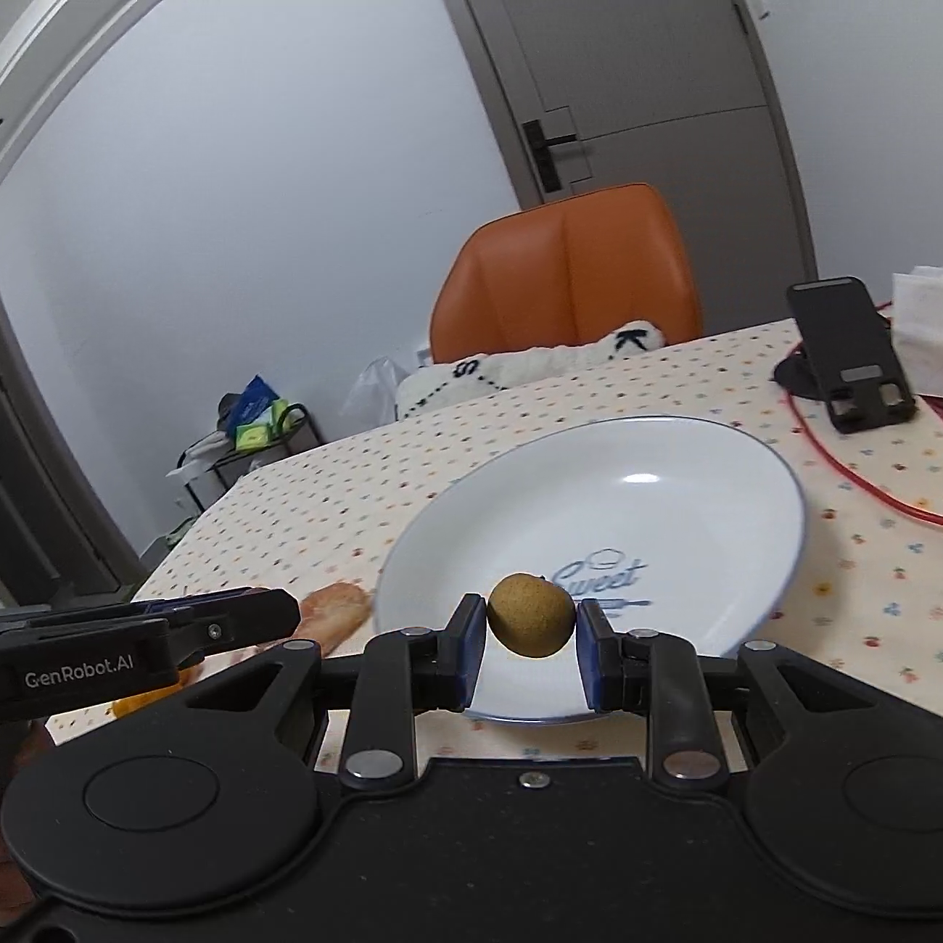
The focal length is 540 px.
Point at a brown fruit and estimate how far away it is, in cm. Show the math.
Pixel: (528, 610)
Edges: (513, 651), (546, 581)
Size in pixels = sqrt((546 - 513)**2 + (651 - 581)**2) = 77 px
Actual size ~ 2.0 cm
Distance from the camera = focal length * actual size / size in pixels = 540 * 2.0 / 77 = 14.0 cm
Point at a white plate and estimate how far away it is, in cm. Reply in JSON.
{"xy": [677, 519], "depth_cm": 27.8}
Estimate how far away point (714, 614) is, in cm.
21.8
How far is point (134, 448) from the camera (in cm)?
212.9
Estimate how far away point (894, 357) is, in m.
0.302
